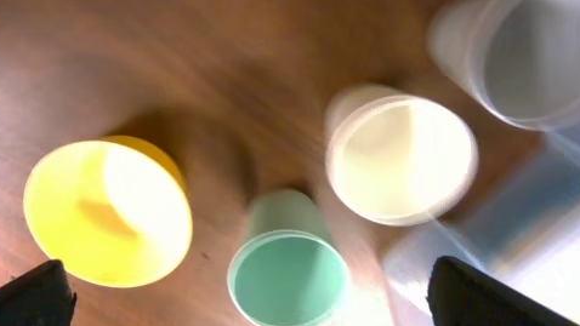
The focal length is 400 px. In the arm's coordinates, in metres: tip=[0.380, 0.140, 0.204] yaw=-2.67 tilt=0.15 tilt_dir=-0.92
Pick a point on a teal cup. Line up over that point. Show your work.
Teal cup: at (288, 278)
Where the gripper would land: (262, 98)
Offset right in the picture ≈ 0.021 m
Offset up in the picture ≈ -0.132 m
Picture right, in the arm's axes = (cos(yaw), sin(yaw)) = (cos(-2.67), sin(-2.67)) = (-0.891, -0.454)
Picture up, in the arm's axes = (-sin(yaw), cos(yaw)) = (0.454, -0.891)
Move = offset right × picture right + offset up × picture up = 0.021 × (-0.891, -0.454) + (-0.132) × (0.454, -0.891) = (-0.079, 0.108) m
Goal = tip + move = (0.380, 0.140) + (-0.079, 0.108) = (0.301, 0.248) m
Distance to move = √((-0.079)² + 0.108²) = 0.134 m
Already lined up (within 0.02 m)? 0.134 ≥ 0.02, so no
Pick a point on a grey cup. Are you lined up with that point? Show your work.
Grey cup: at (539, 49)
Where the gripper would land: (262, 98)
Offset right in the picture ≈ 0.178 m
Offset up in the picture ≈ 0.042 m
Picture right, in the arm's axes = (cos(yaw), sin(yaw)) = (cos(-2.67), sin(-2.67)) = (-0.891, -0.454)
Picture up, in the arm's axes = (-sin(yaw), cos(yaw)) = (0.454, -0.891)
Move = offset right × picture right + offset up × picture up = 0.178 × (-0.891, -0.454) + 0.042 × (0.454, -0.891) = (-0.140, -0.118) m
Goal = tip + move = (0.380, 0.140) + (-0.140, -0.118) = (0.240, 0.022) m
Distance to move = √((-0.140)² + (-0.118)²) = 0.183 m
Lined up (within 0.02 m)? 0.183 ≥ 0.02, so no
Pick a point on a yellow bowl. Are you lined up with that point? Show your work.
Yellow bowl: at (108, 212)
Where the gripper would land: (262, 98)
Offset right in the picture ≈ -0.131 m
Offset up in the picture ≈ -0.100 m
Picture right, in the arm's axes = (cos(yaw), sin(yaw)) = (cos(-2.67), sin(-2.67)) = (-0.891, -0.454)
Picture up, in the arm's axes = (-sin(yaw), cos(yaw)) = (0.454, -0.891)
Move = offset right × picture right + offset up × picture up = -0.131 × (-0.891, -0.454) + (-0.100) × (0.454, -0.891) = (0.071, 0.149) m
Goal = tip + move = (0.380, 0.140) + (0.071, 0.149) = (0.451, 0.289) m
Distance to move = √(0.071² + 0.149²) = 0.165 m
Lined up (within 0.02 m)? 0.165 ≥ 0.02, so no
